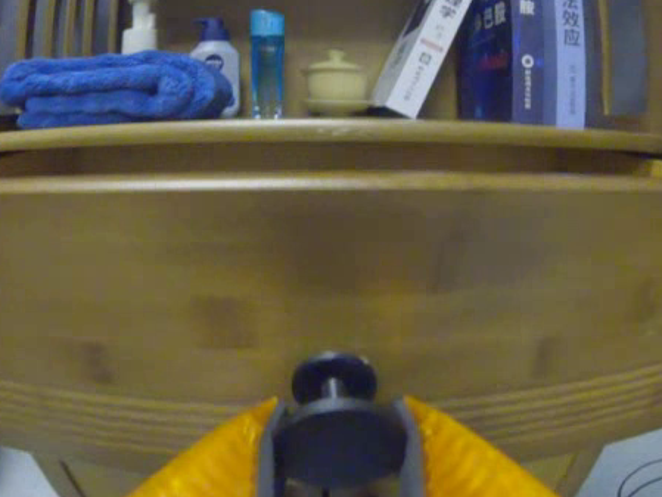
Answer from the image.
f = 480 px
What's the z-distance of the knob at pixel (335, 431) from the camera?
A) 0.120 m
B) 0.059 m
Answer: A
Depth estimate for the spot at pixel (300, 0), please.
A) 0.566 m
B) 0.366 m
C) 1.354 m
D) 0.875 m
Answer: A
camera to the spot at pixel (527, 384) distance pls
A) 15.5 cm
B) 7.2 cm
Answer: A
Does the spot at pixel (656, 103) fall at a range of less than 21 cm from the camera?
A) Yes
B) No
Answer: B
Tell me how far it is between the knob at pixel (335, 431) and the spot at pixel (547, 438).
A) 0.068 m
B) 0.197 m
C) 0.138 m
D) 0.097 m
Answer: D
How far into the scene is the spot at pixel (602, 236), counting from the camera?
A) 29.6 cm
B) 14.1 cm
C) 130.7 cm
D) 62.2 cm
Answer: B
